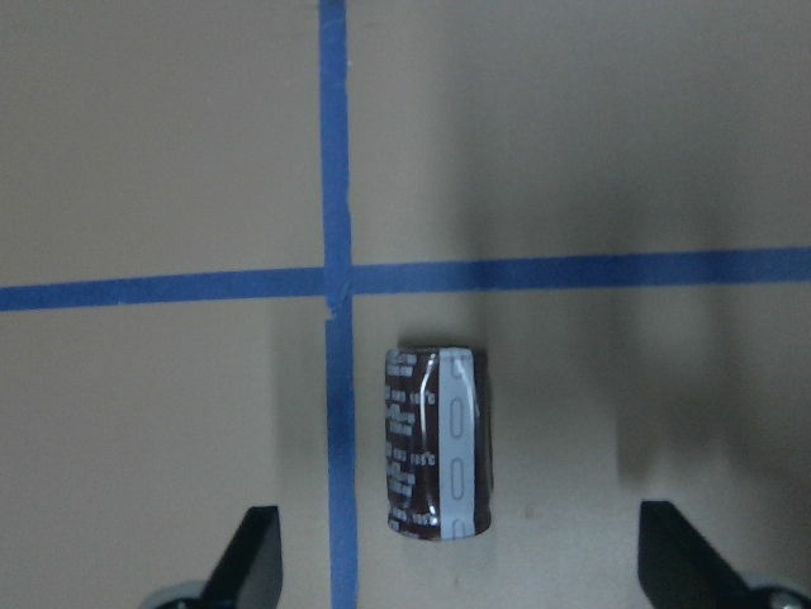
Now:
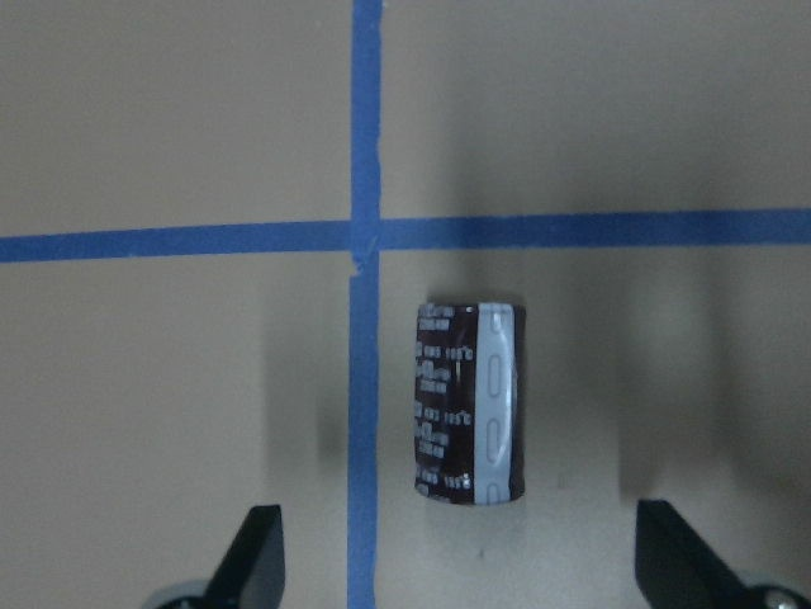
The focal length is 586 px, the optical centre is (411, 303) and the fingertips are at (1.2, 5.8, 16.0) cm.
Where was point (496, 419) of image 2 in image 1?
[459, 458]
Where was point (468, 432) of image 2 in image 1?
[433, 471]
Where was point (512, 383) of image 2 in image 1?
[475, 423]
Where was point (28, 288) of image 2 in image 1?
[24, 334]
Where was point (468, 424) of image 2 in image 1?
[432, 465]
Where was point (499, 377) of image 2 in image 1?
[461, 419]
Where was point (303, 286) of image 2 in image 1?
[281, 329]
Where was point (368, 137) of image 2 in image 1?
[338, 189]
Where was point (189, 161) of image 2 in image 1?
[170, 215]
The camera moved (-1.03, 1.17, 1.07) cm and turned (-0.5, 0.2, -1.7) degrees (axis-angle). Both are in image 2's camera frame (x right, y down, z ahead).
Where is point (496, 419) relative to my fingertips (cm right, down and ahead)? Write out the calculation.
Same point in image 1: (459, 458)
Lens distortion: small
With the camera's turn undone = (459, 458) rotated by (0.5, -0.2, 1.7) degrees = (452, 454)
Shift in x = 452 - 496 = -44 px
Pixels from centre = 452 - 411 = 41 px
Depth = (focal length · move right - pixels from centre · move ahead) / shift = (586 · (-1.03) - 41 · 1.07) / (-44) = (-603.58 - 43.87) / (-44) = -647.45 / (-44) = 14.7 cm
Right of the camera = (x - centre x) · depth / focal length = (496 - 411) · 14.7 / 586 = 2.1 cm
Down from the camera = (y - centre y) · depth / focal length = (419 - 303) · 14.7 / 586 = 2.9 cm
From the fingertips = (right, down, depth) - fingertips = (2.1, 2.9, 14.7) - (1.2, 5.8, 16.0) = (0.9, -2.9, -1.3) cm
If I closed now, would that point be between the fingertips? no
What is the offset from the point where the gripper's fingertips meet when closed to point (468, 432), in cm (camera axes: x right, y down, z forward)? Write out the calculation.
Same point in image 1: (433, 471)
Lens distortion: small
With the camera's turn undone = (433, 471) rotated by (0.5, -0.2, 1.7) degrees = (426, 466)
Shift in x = 426 - 468 = -42 px
Pixels from centre = 426 - 411 = 15 px
Depth = (focal length · move right - pixels from centre · move ahead) / shift = (586 · (-1.03) - 15 · 1.07) / (-42) = (-603.58 - 16.05) / (-42) = -619.63 / (-42) = 14.8 cm
Right of the camera = (x - centre x) · depth / focal length = (468 - 411) · 14.8 / 586 = 1.4 cm
Down from the camera = (y - centre y) · depth / focal length = (432 - 303) · 14.8 / 586 = 3.3 cm
From the fingertips = (right, down, depth) - fingertips = (1.4, 3.3, 14.8) - (1.2, 5.8, 16.0) = (0.2, -2.5, -1.2) cm
If I closed now, would that point be between the fingertips? no
